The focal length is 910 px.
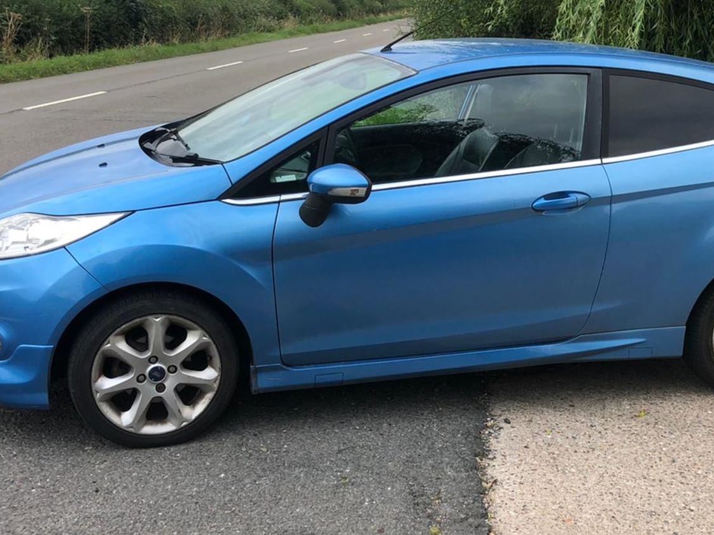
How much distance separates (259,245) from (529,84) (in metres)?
1.36

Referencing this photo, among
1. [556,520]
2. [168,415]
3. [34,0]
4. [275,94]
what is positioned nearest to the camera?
[556,520]

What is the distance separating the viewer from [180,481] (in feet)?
11.2

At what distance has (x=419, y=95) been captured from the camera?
3738 mm

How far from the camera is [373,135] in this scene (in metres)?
3.68

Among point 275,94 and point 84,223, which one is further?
point 275,94

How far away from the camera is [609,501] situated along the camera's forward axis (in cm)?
319

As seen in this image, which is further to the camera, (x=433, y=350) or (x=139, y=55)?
(x=139, y=55)

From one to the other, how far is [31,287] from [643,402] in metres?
2.56

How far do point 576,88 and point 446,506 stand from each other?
6.05ft

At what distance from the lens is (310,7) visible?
54.4m

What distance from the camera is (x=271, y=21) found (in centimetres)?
4425

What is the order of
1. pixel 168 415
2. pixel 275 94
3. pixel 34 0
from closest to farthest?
pixel 168 415 → pixel 275 94 → pixel 34 0

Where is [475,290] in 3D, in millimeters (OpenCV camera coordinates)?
(480, 93, 3695)

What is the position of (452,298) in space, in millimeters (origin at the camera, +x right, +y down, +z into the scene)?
(389, 125, 3691)

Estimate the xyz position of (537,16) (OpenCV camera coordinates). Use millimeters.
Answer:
(1685, -2353, 8330)

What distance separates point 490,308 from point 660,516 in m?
1.06

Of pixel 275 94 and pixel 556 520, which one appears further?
pixel 275 94

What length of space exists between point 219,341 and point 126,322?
35 cm

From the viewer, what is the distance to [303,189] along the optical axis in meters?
3.59

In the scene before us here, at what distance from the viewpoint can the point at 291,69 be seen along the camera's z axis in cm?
2065

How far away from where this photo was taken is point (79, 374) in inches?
138

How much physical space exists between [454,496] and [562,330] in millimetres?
957
